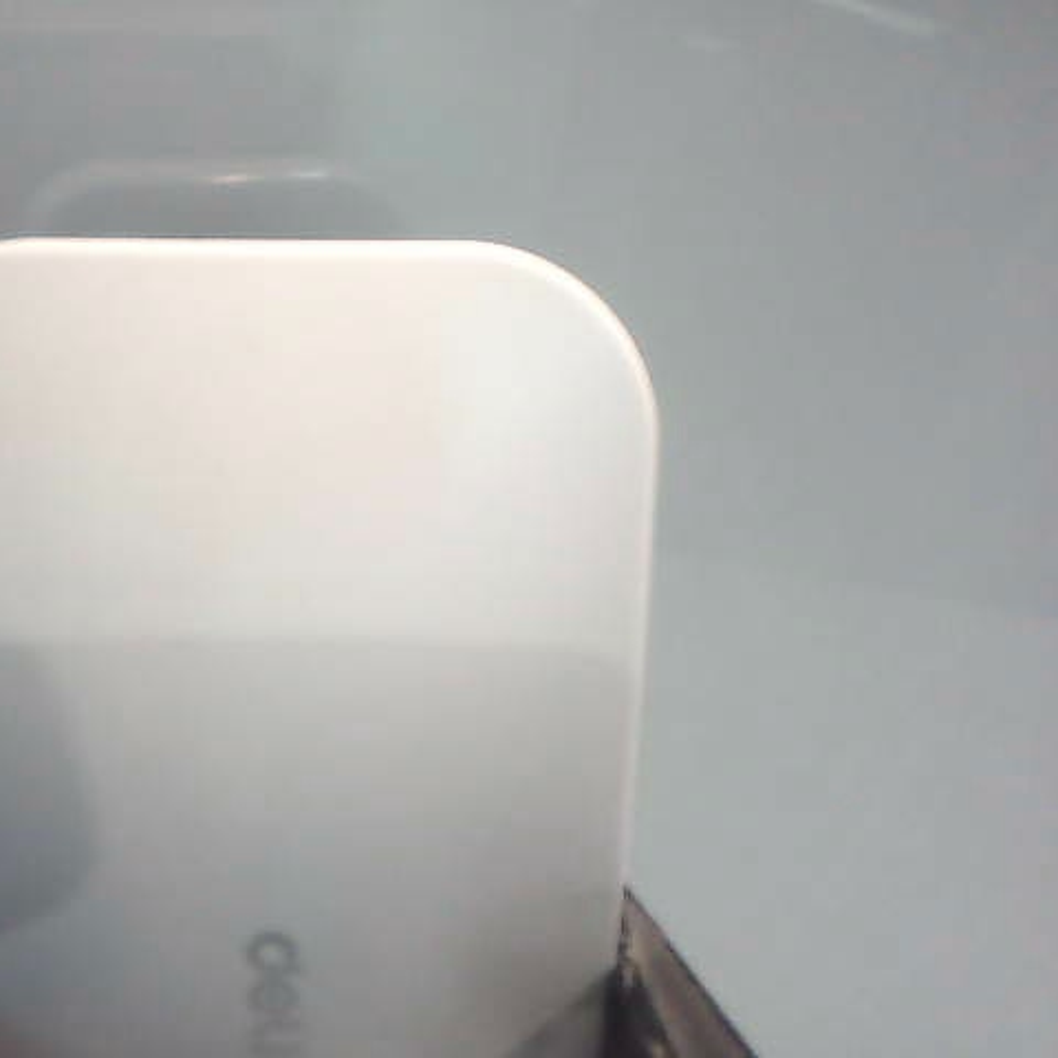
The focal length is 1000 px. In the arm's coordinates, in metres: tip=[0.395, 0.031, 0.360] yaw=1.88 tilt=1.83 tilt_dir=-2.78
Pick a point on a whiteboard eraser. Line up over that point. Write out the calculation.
Whiteboard eraser: pixel (252, 640)
Where the gripper would land: (289, 915)
Offset right in the picture ≈ -0.009 m
Offset up in the picture ≈ 0.000 m
Picture right, in the arm's axes = (cos(yaw), sin(yaw)) = (cos(1.88), sin(1.88)) = (-0.304, 0.953)
Picture up, in the arm's axes = (-sin(yaw), cos(yaw)) = (-0.953, -0.304)
Move = offset right · picture right + offset up · picture up = -0.009 · (-0.304, 0.953) + 0.000 · (-0.953, -0.304) = (0.003, -0.009) m
New position = tip + move = (0.395, 0.031) + (0.003, -0.009) = (0.398, 0.022) m
Length of the move = √(0.003² + (-0.009)²) = 0.009 m
Already lined up (within 0.02 m)? 0.009 < 0.02, so yes
